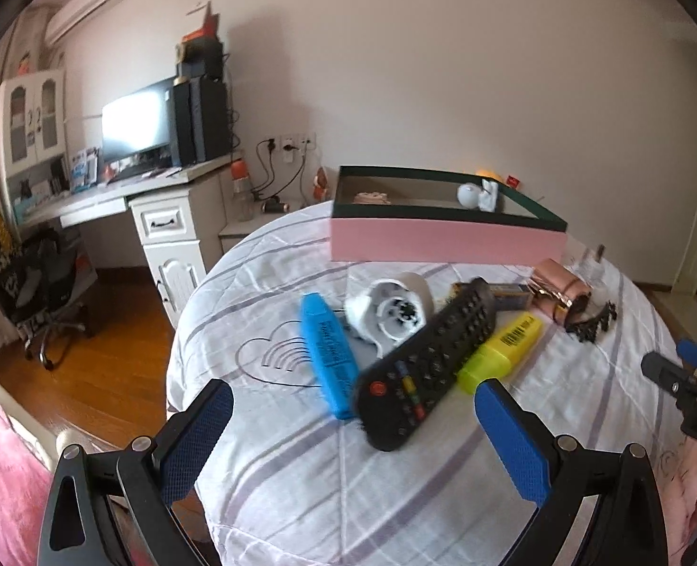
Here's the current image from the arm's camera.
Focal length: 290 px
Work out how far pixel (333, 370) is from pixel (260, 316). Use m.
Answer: 0.083 metres
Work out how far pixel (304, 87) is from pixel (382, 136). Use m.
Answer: 0.442 metres
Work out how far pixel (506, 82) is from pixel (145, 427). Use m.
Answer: 2.181 metres
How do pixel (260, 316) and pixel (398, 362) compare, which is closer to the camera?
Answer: pixel (398, 362)
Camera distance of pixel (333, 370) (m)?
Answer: 0.157 metres
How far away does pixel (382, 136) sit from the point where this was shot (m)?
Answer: 1.245 metres
